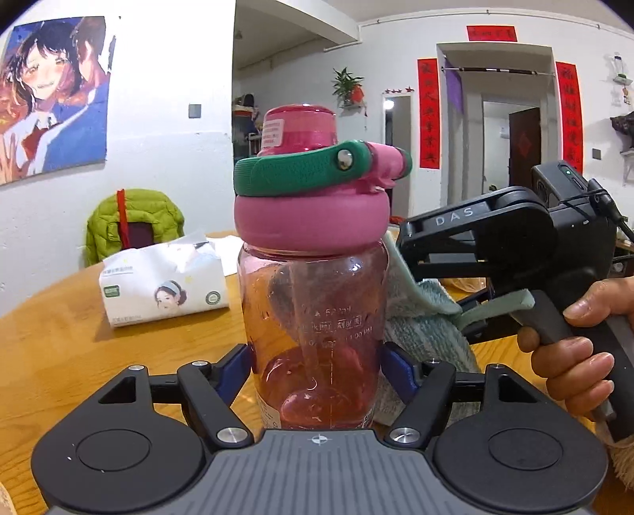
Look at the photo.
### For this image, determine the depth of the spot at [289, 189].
roughly 3.5 inches

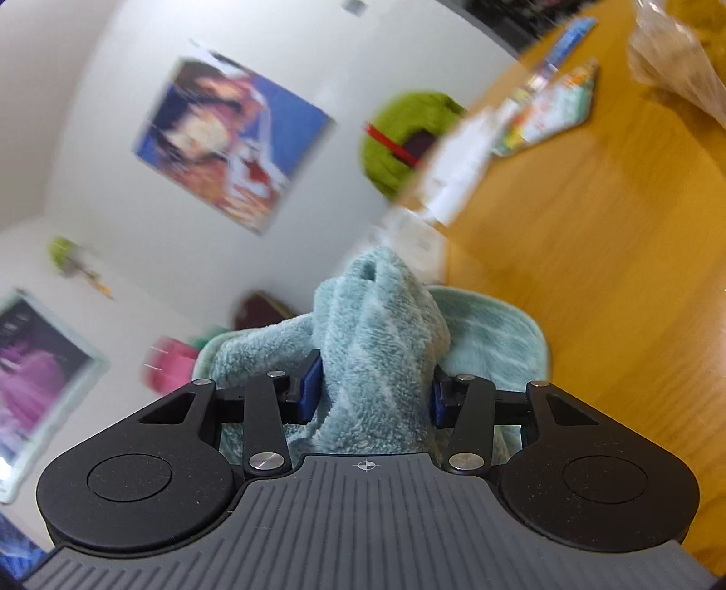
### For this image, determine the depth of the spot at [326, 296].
roughly 5.3 inches

